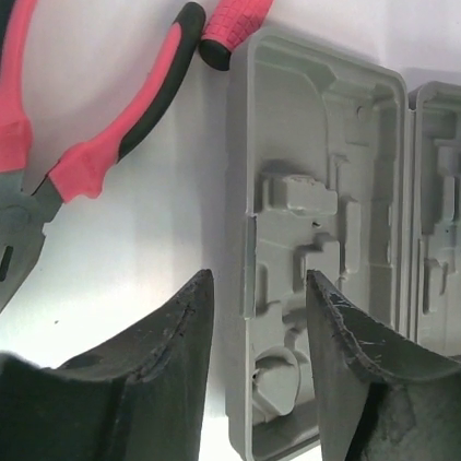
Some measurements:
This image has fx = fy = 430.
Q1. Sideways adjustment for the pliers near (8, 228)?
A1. 9.3 cm left

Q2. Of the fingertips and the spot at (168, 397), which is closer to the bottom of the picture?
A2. The spot at (168, 397)

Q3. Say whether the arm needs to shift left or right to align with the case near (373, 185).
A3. Right

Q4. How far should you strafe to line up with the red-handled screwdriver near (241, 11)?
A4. 0.8 cm left

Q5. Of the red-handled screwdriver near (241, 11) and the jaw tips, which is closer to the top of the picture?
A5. The red-handled screwdriver near (241, 11)

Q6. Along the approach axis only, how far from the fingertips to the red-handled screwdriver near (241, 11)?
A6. 12.4 cm

